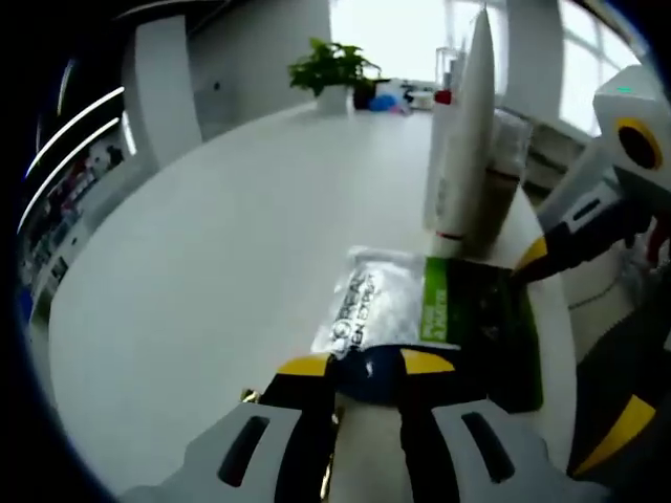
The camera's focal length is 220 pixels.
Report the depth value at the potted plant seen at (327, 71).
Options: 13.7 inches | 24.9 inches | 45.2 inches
24.9 inches
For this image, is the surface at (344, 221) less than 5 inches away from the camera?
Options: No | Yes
No
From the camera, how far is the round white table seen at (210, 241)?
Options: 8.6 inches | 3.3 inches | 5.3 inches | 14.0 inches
8.6 inches
